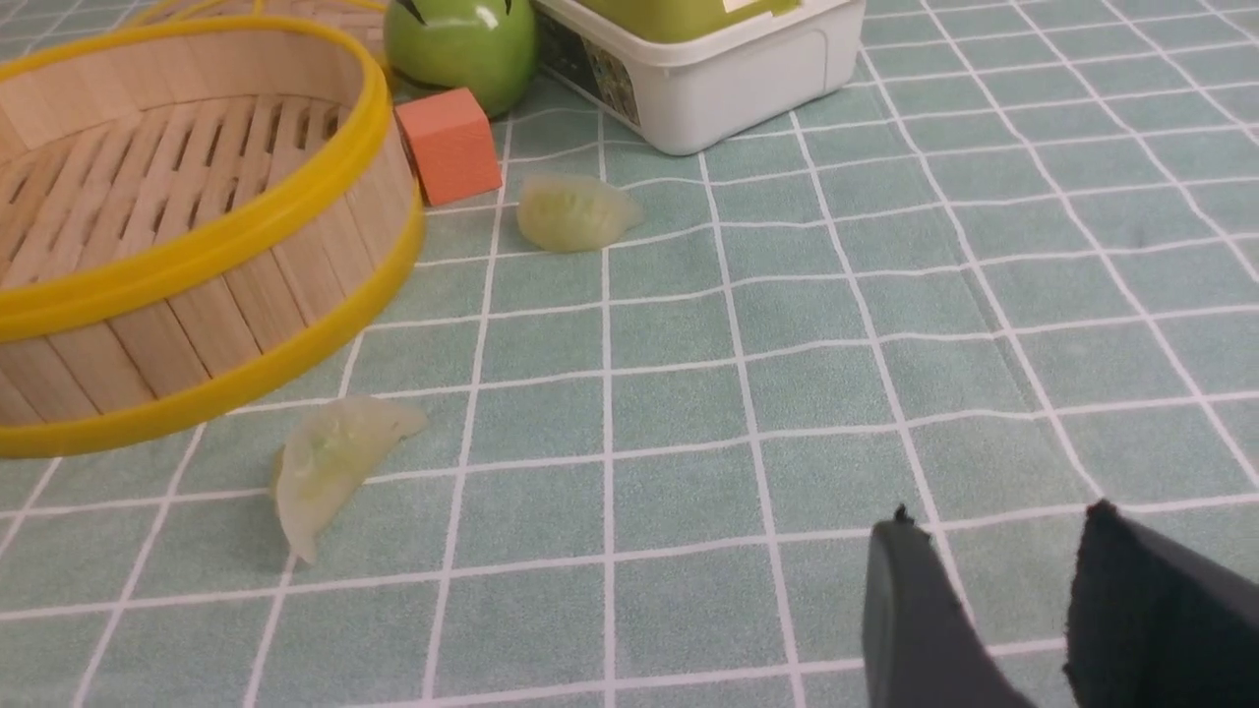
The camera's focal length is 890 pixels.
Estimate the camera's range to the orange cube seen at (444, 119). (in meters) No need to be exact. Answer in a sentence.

The orange cube seen at (444, 119) lies at roughly 0.40 m from the camera.

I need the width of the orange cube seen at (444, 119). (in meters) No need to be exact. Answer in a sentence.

A gripper closing on the orange cube seen at (444, 119) needs an opening of about 0.04 m.

